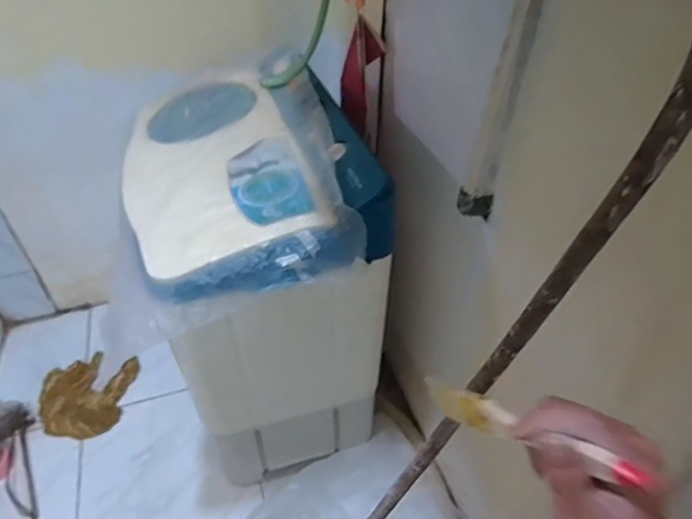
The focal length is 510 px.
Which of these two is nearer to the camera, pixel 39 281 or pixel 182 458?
pixel 182 458

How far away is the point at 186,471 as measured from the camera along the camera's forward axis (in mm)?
1449

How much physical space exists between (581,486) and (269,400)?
3.167ft

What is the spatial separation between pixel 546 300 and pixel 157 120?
100.3 centimetres

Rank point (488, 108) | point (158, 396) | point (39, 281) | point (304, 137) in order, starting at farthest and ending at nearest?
1. point (39, 281)
2. point (158, 396)
3. point (304, 137)
4. point (488, 108)

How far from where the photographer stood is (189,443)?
1.496 meters

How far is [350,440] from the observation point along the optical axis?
137.8 cm

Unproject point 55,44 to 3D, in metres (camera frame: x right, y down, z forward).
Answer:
(-0.838, -0.621, 1.423)

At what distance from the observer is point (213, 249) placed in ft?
2.832

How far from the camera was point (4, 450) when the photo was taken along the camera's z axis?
1462 mm

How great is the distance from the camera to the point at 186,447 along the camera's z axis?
1.492 m

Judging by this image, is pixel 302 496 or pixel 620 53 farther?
pixel 302 496

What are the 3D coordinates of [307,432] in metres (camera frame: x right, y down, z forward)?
(-0.102, 0.448, 1.329)

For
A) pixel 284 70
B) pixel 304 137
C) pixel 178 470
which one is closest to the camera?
pixel 304 137

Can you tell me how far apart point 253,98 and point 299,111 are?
16.9 cm

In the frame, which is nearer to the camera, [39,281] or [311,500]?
[311,500]

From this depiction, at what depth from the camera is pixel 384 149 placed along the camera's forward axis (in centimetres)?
128.1

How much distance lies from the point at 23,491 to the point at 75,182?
95.0cm

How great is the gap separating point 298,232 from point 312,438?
70.3 cm

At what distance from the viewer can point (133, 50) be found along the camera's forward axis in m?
1.510

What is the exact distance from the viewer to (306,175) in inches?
38.89

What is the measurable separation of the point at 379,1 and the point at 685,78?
808mm

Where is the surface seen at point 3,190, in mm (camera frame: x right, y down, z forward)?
(-1083, -218, 1547)
